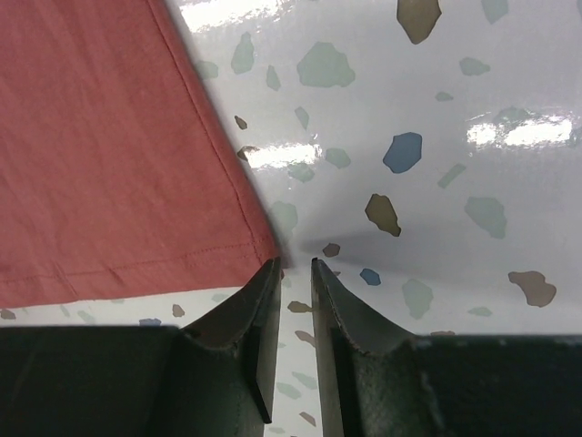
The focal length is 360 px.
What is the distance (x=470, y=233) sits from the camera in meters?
0.132

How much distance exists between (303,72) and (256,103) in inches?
0.85

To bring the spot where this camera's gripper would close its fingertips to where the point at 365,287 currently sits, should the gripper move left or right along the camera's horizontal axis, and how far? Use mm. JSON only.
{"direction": "right", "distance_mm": 31}

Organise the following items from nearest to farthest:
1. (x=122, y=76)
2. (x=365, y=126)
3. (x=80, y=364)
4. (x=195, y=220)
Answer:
(x=80, y=364) < (x=365, y=126) < (x=122, y=76) < (x=195, y=220)

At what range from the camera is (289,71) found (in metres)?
0.125

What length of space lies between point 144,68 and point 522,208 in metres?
0.151

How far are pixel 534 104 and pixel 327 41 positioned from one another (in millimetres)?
67

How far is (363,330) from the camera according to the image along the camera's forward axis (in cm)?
7.5

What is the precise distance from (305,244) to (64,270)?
0.169m

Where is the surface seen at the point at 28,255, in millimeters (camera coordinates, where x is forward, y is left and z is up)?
(231, 177, -20)

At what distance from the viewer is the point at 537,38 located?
0.099 metres

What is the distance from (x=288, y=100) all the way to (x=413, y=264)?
81 millimetres

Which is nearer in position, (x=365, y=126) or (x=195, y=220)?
(x=365, y=126)

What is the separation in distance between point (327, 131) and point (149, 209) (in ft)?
0.329

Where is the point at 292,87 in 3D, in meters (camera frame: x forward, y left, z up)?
(0.127, 0.002, 0.049)

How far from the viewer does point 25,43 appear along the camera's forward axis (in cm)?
15.4

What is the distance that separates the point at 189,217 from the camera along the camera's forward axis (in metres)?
0.171

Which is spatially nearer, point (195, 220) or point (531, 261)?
point (531, 261)

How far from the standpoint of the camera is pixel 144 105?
14.9 cm

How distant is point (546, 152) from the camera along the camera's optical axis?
0.112 metres

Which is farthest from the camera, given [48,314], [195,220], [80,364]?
[48,314]

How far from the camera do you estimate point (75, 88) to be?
0.514 ft

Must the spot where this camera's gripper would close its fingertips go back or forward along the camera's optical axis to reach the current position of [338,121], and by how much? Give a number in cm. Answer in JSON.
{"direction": "back", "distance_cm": 2.2}

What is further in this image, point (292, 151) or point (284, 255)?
point (284, 255)

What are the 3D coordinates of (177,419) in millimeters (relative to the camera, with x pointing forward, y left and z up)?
(34, 12, -19)

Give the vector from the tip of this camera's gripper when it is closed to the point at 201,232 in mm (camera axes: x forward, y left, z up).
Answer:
(24, 46, 14)

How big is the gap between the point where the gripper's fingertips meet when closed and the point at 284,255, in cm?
1.6
